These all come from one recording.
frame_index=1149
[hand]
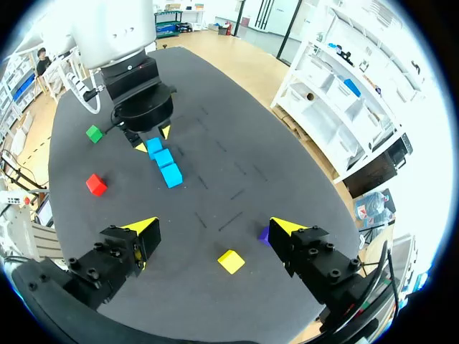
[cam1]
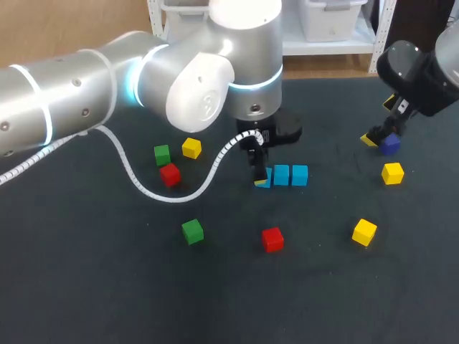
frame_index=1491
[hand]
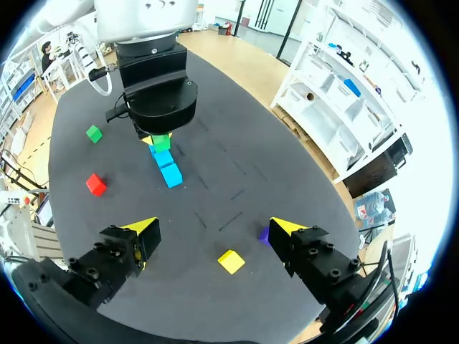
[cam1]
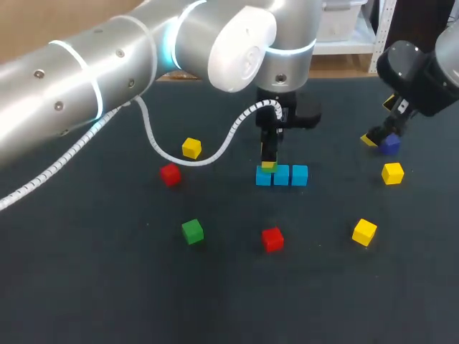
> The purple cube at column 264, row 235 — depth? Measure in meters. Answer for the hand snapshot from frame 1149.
About 0.248 m from the camera.
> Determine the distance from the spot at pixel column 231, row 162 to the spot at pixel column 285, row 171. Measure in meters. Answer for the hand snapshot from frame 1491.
The distance is about 0.130 m.
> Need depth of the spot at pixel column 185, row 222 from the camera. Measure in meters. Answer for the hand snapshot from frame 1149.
Somewhere near 0.252 m.
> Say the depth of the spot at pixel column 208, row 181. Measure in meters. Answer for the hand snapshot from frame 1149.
Close to 0.295 m.
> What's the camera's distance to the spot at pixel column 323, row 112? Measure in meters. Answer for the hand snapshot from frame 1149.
The camera is 1.420 m from the spot at pixel column 323, row 112.
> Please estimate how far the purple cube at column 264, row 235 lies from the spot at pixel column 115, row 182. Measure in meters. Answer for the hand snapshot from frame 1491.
About 0.308 m apart.
